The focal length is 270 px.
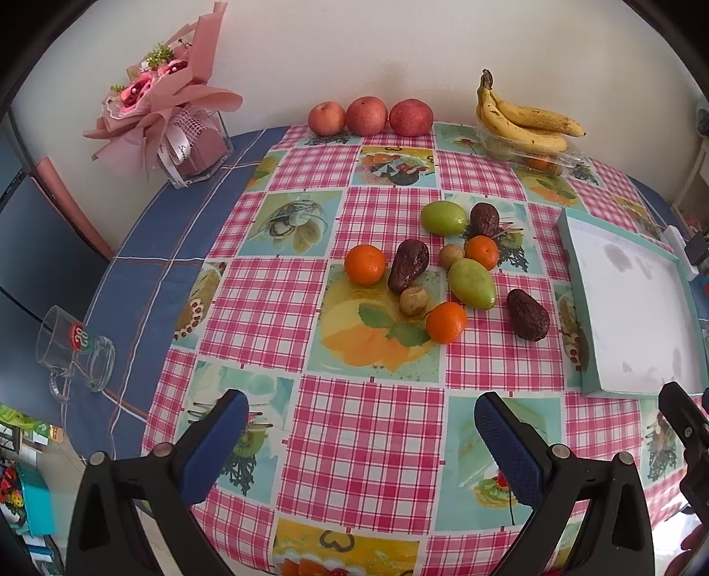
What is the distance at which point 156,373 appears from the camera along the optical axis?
9.50 inches

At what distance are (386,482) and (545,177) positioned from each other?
1.549 feet

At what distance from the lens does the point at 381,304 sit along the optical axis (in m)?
0.25

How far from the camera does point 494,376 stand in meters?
0.21

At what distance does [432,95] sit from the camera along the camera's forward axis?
1.259 ft

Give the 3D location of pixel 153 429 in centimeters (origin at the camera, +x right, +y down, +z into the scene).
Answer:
(-22.0, 12.5, 20.9)

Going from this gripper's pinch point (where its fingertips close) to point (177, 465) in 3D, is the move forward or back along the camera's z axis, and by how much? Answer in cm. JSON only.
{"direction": "back", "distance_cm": 7.4}

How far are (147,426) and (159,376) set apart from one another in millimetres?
60

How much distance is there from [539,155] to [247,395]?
50.3cm

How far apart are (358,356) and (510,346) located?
0.14 metres

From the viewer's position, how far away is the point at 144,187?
412 mm

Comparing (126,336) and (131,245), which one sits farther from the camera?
(131,245)

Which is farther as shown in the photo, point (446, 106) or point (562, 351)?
point (446, 106)

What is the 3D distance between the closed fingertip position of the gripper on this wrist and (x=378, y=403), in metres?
0.09

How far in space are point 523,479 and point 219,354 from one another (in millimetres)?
267

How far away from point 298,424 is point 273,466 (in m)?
0.04

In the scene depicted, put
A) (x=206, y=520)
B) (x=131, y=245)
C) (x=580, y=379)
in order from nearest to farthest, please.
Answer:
(x=206, y=520)
(x=580, y=379)
(x=131, y=245)

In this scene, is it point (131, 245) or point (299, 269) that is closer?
point (299, 269)

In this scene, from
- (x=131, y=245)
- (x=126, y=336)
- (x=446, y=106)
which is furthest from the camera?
(x=446, y=106)

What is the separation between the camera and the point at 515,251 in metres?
0.27

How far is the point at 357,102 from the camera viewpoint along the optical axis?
1.215 ft

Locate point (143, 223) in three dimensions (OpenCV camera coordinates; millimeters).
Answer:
(-426, -175, 391)

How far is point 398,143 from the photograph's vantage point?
0.39m

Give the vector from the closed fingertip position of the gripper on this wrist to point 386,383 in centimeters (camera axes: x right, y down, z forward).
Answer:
(2.3, 2.5, 8.8)

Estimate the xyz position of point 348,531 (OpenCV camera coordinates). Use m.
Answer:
(-0.008, 0.169, 0.160)

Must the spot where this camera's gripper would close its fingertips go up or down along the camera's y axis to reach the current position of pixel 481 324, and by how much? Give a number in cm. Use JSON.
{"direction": "up", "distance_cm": 2.3}

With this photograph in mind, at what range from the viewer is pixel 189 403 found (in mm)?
223
